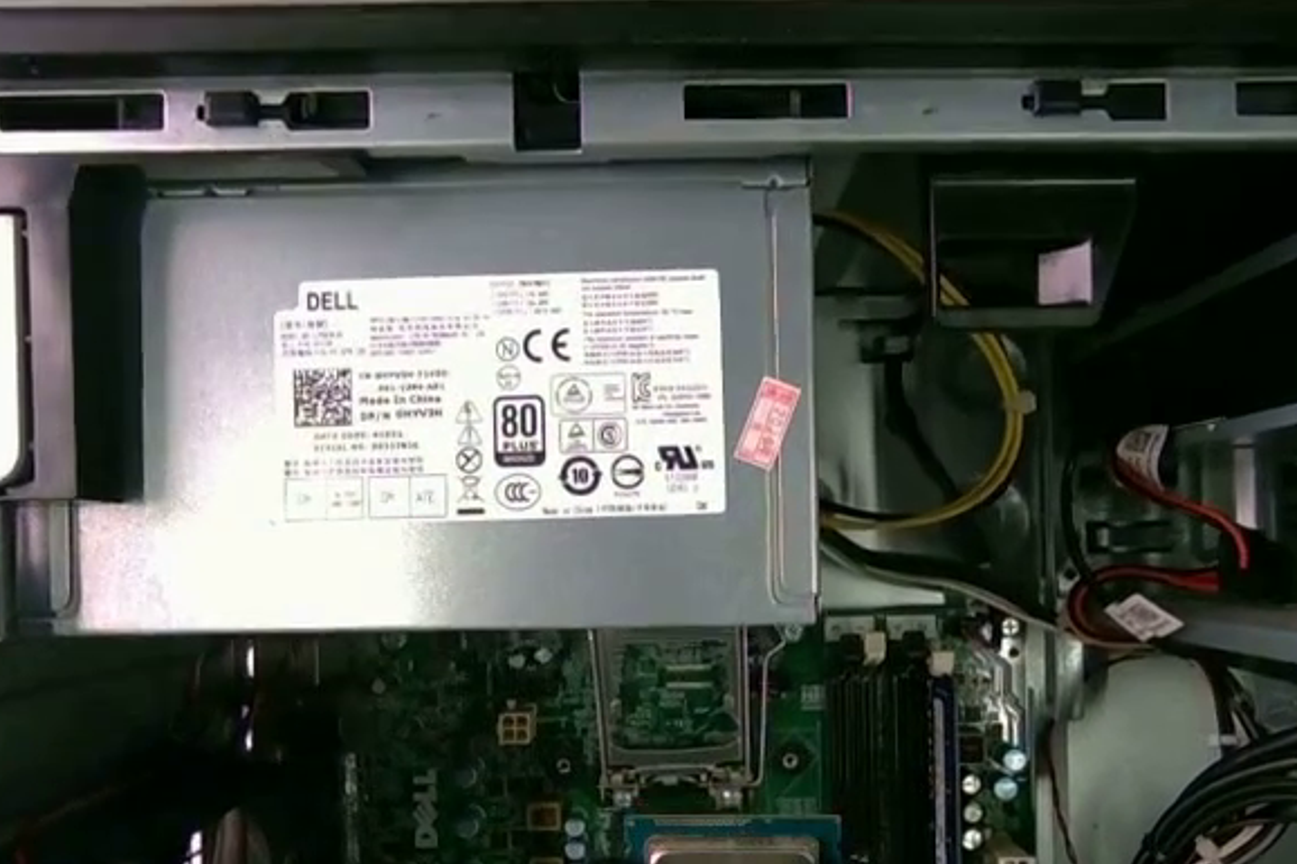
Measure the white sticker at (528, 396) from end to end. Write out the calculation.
Physical size: about 7.7 cm
Edge pixels: (278, 404), (720, 391)
Size in pixels = sqrt((720 - 278)^2 + (404 - 391)^2) = 442 px
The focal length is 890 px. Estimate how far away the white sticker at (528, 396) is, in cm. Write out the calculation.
Distance from the camera = focal length * physical size / size in pixels = 890 * 7.7 / 442 = 15.5 cm
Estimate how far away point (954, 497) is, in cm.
30.3
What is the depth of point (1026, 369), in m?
0.30
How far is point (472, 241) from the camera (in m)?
0.15
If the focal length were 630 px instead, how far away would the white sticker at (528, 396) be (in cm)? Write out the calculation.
Distance from the camera = focal length * physical size / size in pixels = 630 * 7.7 / 442 = 11.0 cm
